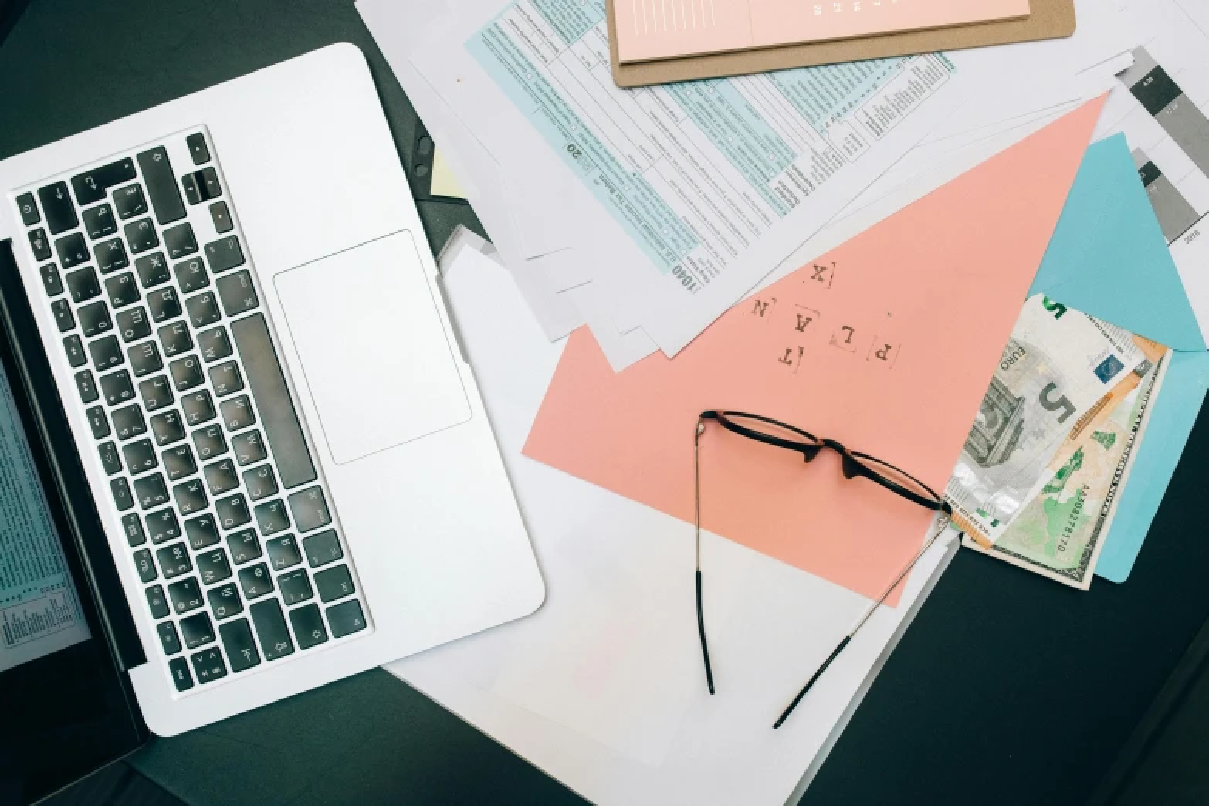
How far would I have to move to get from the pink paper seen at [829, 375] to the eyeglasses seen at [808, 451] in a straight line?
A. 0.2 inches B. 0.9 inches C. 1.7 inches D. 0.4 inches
C
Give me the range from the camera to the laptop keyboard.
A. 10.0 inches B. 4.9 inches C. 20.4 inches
C
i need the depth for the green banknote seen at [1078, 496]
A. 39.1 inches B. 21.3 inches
B
